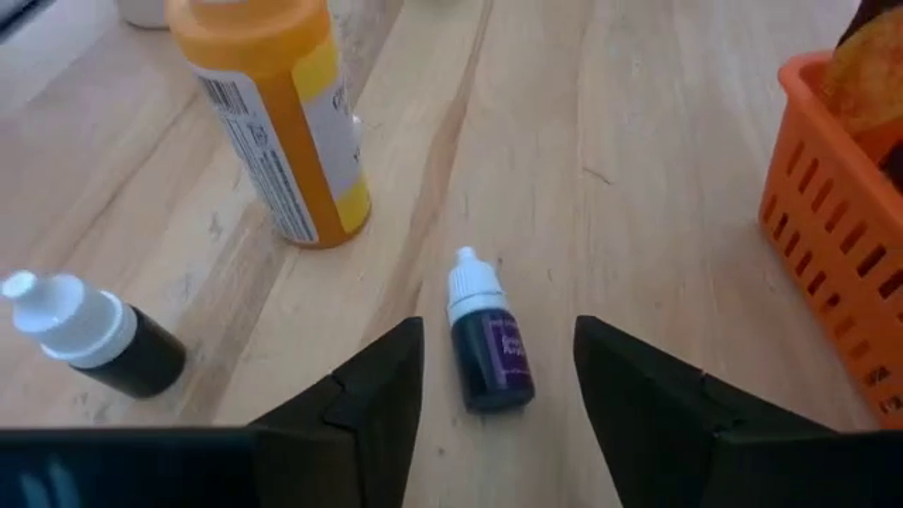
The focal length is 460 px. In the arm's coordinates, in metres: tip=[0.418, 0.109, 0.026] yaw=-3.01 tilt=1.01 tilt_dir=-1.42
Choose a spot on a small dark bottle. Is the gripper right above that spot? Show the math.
Small dark bottle: pixel (488, 352)
Where the gripper would land: (495, 357)
Offset right in the image ≈ -0.002 m
Offset up in the image ≈ 0.001 m
Image right, in the arm's axes = (cos(yaw), sin(yaw)) = (cos(-3.01), sin(-3.01)) = (-0.991, -0.131)
Image up, in the arm's axes = (-sin(yaw), cos(yaw)) = (0.131, -0.991)
Move = offset right × image right + offset up × image up = -0.002 × (-0.991, -0.131) + 0.001 × (0.131, -0.991) = (0.002, -0.001) m
New position = tip + move = (0.418, 0.109) + (0.002, -0.001) = (0.420, 0.108) m
Length of the move = √(0.002² + (-0.001)²) = 0.002 m
Lined up (within 0.02 m)? 0.002 < 0.02, so yes
